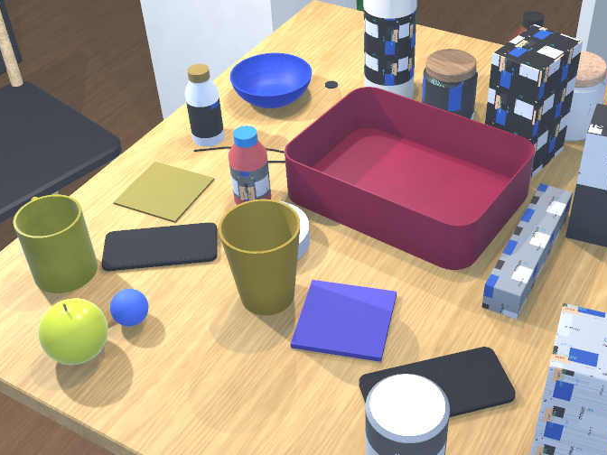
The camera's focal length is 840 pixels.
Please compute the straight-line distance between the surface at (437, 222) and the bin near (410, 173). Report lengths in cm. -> Around 19.0 centimeters.
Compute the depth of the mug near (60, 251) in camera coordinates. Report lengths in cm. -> The depth is 97.9 centimeters.
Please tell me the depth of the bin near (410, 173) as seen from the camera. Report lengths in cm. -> It's about 115.2 centimeters away.
